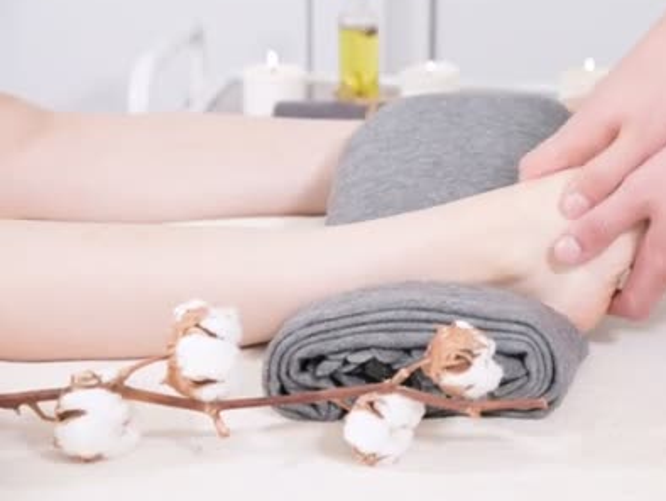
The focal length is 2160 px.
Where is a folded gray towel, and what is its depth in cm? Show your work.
Location: (406, 334)
Opposite edges: (267, 351), (578, 337)
Apparent span = sqrt((578 - 267)^2 + (351 - 337)^2) = 311 px
Physical span: about 21.8 cm
Depth = focal length * physical span / apparent span = 2160 * 21.8 / 311 = 151.4 cm
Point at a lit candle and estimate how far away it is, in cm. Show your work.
Location: (271, 85)
Opposite edges: (244, 100), (301, 68)
Apparent span = sqrt((301 - 244)^2 + (100 - 68)^2) = 65 px
Physical span: about 7.5 cm
Depth = focal length * physical span / apparent span = 2160 * 7.5 / 65 = 249.2 cm
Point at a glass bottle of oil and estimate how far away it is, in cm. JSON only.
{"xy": [359, 41], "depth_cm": 246.5}
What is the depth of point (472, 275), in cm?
164.5
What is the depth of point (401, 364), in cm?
150.7
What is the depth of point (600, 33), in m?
2.942
